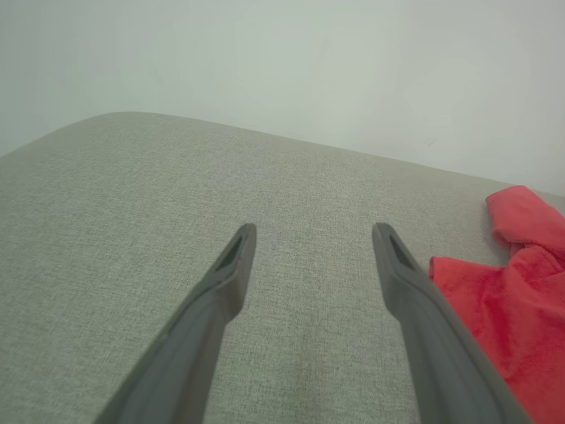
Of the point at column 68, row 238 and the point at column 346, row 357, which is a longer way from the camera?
The point at column 68, row 238 sits farther back.
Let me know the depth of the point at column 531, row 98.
The depth is 21.6 in.
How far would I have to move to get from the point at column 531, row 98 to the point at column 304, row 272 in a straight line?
Somewhere around 26.3 in.
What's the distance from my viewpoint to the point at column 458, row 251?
The camera is 10.4 in from the point at column 458, row 251.
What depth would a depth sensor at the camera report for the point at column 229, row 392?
6.3 in from the camera.
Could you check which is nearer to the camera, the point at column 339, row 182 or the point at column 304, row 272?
It looks like the point at column 304, row 272 is nearer.
